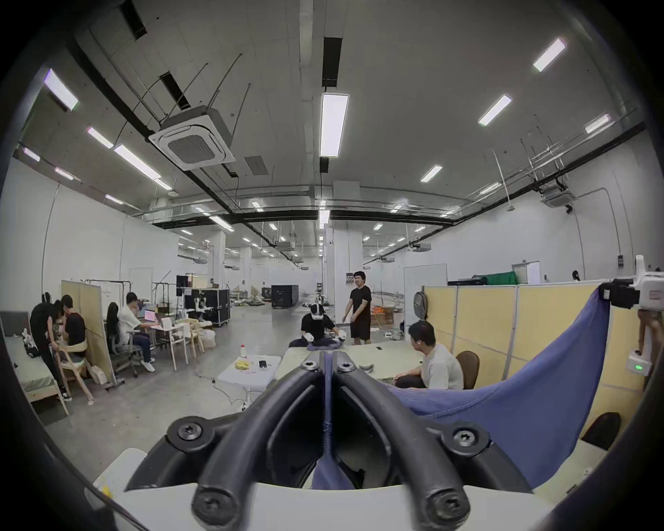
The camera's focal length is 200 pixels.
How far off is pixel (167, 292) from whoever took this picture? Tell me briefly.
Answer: Pixel (167, 292) sits 3.59 m from the camera.
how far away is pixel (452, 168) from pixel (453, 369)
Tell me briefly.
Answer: A string stretched from pixel (453, 369) to pixel (452, 168) would measure 6.78 m.
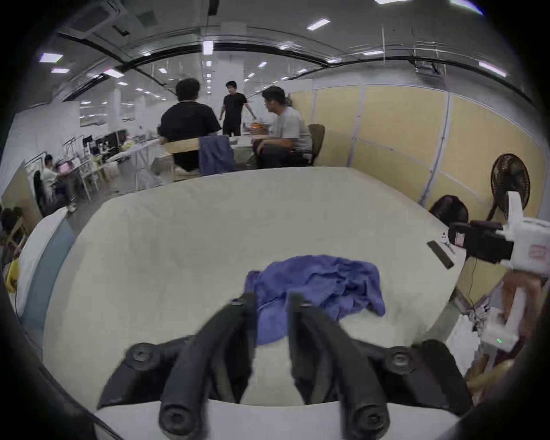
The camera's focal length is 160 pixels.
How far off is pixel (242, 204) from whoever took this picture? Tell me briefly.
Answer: Pixel (242, 204) sits 0.69 m from the camera.
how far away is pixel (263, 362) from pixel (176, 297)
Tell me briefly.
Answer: A string stretched from pixel (176, 297) to pixel (263, 362) would measure 0.25 m.
